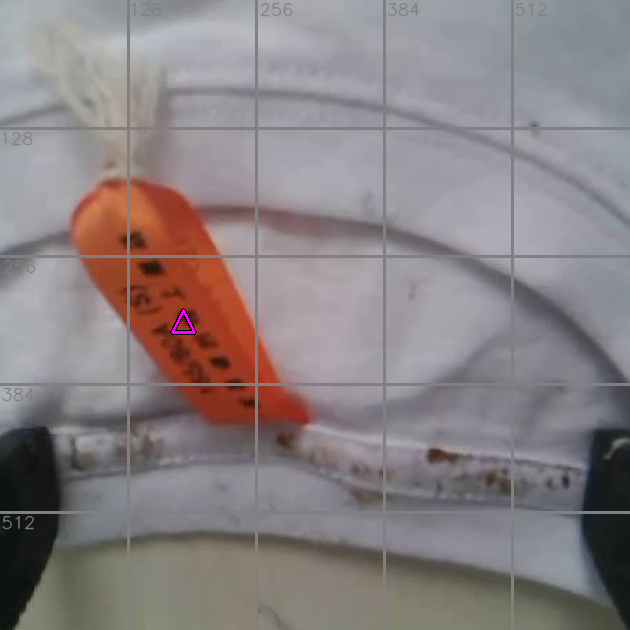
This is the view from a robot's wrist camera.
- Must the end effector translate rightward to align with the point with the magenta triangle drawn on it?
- Nope.
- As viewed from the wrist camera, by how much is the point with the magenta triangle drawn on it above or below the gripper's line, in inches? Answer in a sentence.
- In the wrist view, the vertical jog that puts the tool tip in line with the point with the magenta triangle drawn on it is 1.3 inches up.
